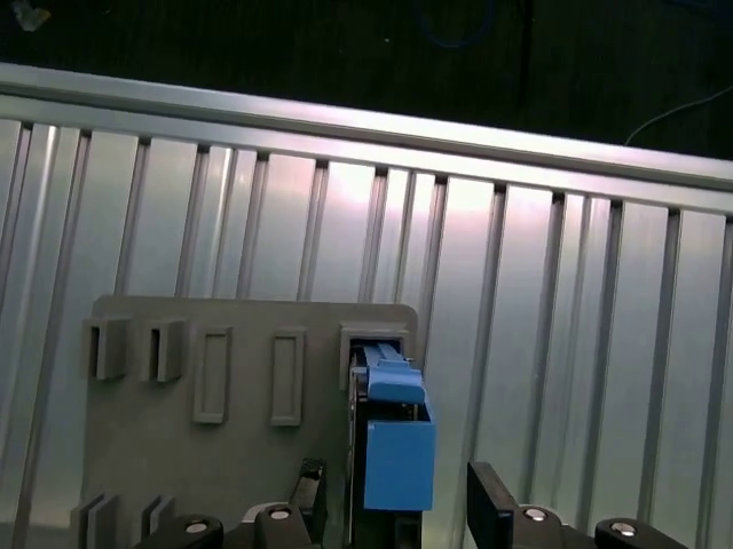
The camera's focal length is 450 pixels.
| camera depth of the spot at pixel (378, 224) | 0.30 m |
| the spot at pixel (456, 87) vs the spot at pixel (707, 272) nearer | the spot at pixel (707, 272) |
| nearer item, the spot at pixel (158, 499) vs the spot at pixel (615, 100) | the spot at pixel (158, 499) |
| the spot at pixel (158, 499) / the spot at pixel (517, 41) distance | 1.24 m |
